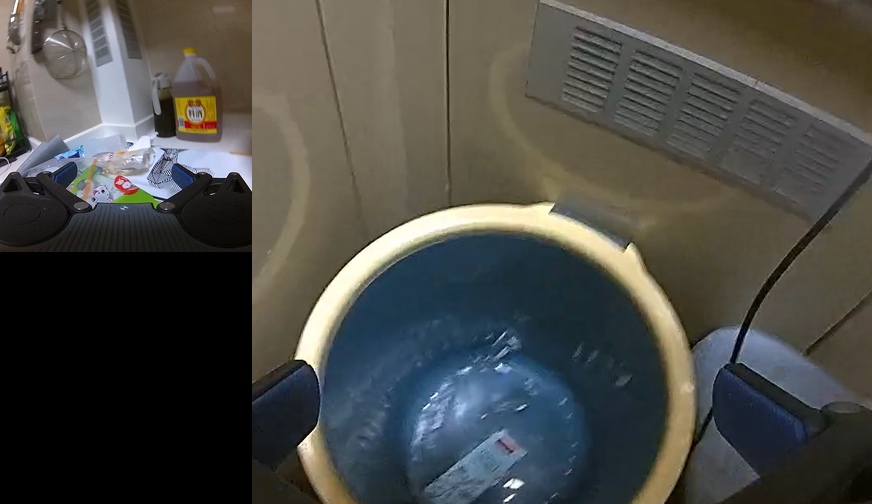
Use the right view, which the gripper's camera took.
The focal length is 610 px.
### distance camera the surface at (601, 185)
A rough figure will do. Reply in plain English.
18 in, roughly.

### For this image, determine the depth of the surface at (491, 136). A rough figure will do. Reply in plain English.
18 in, roughly.

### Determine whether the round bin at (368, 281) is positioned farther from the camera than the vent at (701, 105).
Yep

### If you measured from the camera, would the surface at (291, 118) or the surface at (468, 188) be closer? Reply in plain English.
The surface at (291, 118) is nearer the lens.

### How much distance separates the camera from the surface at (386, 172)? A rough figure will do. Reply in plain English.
Maybe 19 in.

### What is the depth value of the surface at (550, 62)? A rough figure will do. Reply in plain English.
It's about 15 in away.

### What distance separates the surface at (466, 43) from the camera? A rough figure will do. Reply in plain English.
Around 15 in.

